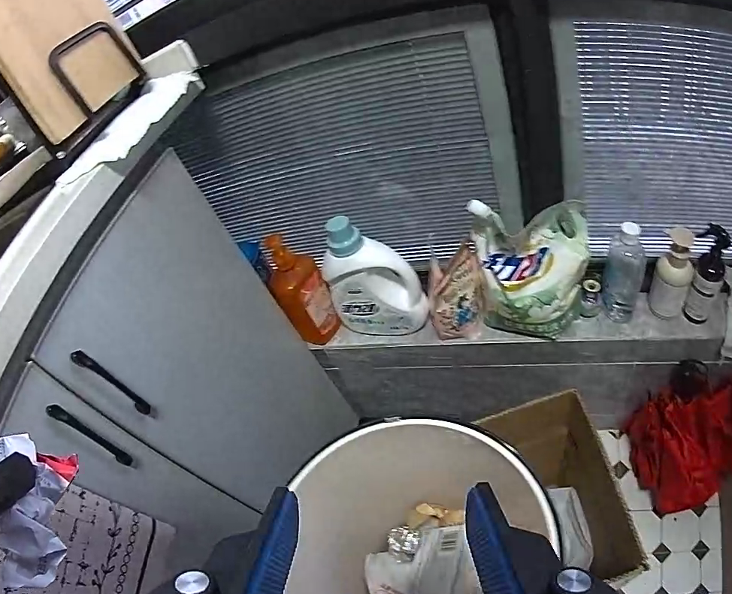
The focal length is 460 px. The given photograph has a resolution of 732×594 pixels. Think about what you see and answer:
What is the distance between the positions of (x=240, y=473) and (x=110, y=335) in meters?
0.310

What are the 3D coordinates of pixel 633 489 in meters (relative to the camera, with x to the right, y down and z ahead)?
(0.601, 0.409, 0.842)

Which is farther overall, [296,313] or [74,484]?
[296,313]

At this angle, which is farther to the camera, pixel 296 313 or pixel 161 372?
pixel 296 313

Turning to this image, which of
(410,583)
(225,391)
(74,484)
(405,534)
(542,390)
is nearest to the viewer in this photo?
(74,484)

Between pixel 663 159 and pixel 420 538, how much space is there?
652 millimetres

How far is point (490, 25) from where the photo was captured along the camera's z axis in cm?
50.7

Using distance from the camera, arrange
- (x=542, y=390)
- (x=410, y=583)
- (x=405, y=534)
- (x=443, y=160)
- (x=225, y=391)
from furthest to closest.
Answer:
(x=542, y=390), (x=443, y=160), (x=225, y=391), (x=405, y=534), (x=410, y=583)

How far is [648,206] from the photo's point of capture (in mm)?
657

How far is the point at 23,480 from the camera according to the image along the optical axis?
15.3 cm

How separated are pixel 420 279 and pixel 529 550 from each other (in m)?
0.758

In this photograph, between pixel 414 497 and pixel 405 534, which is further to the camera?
pixel 405 534

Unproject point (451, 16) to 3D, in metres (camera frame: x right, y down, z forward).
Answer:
(0.103, -0.367, 0.509)

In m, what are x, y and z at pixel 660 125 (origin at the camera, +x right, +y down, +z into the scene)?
(0.422, -0.273, 0.546)

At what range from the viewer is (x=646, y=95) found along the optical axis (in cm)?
52.0

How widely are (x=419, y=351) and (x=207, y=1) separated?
27.50 inches

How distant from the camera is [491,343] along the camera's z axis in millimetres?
795

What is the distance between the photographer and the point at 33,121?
0.403 meters

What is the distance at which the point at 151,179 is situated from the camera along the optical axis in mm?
519

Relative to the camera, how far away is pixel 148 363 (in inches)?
19.58

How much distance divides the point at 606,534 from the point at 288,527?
2.125 ft

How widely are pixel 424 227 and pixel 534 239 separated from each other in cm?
21.0

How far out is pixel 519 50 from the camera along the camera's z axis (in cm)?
50.5
